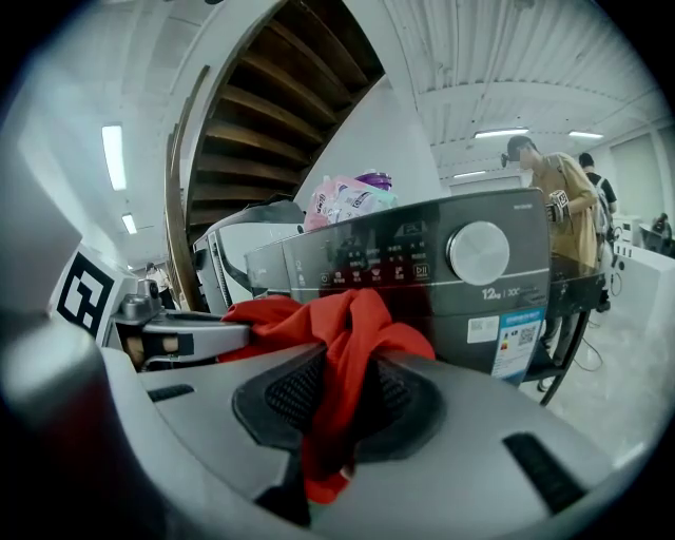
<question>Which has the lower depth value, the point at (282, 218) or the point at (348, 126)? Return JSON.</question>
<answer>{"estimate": "point at (282, 218)"}</answer>
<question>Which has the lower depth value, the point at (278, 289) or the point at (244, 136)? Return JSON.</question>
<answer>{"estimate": "point at (278, 289)"}</answer>
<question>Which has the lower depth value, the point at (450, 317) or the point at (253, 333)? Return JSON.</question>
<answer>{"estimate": "point at (253, 333)"}</answer>
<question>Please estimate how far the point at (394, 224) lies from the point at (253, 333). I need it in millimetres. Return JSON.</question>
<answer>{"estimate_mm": 185}</answer>
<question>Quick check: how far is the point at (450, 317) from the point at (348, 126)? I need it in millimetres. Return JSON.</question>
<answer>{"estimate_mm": 1963}</answer>
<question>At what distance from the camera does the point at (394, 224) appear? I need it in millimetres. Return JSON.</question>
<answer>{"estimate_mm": 175}</answer>
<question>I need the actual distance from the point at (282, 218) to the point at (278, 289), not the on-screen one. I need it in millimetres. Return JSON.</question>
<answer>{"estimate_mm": 489}</answer>
